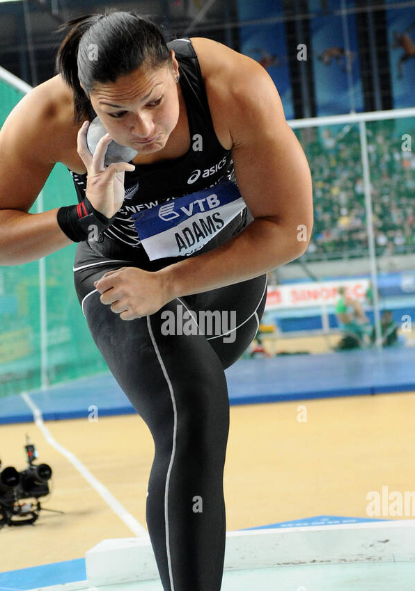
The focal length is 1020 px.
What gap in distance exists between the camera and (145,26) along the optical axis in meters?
1.80

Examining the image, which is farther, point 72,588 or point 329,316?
point 329,316

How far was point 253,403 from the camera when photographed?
882 cm

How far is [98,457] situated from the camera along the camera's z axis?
241 inches

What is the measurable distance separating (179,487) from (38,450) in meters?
4.96

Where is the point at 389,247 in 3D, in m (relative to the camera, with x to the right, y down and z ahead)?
(2.21, -0.58, 12.47)

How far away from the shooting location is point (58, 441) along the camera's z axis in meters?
7.10

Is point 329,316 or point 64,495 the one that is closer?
point 64,495

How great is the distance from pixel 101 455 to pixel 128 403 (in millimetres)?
2757

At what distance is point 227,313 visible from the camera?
230 centimetres

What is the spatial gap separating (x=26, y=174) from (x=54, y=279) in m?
9.88

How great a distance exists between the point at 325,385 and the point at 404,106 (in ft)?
39.6

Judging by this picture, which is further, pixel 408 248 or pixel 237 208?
pixel 408 248

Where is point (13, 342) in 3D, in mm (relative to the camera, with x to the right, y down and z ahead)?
(-1936, 469, 10162)

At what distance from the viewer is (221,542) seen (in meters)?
1.92

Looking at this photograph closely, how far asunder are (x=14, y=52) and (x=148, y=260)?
18.4m

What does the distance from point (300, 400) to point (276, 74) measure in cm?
1248

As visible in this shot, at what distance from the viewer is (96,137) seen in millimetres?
1844

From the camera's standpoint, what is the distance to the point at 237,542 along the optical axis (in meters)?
3.09

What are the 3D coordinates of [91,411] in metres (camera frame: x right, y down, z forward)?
(-0.95, 0.95, 8.33)

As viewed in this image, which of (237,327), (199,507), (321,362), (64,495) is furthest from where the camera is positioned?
(321,362)

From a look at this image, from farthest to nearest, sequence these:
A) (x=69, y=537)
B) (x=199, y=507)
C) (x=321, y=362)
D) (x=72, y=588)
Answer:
(x=321, y=362), (x=69, y=537), (x=72, y=588), (x=199, y=507)

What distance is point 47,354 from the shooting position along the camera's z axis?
1138 cm
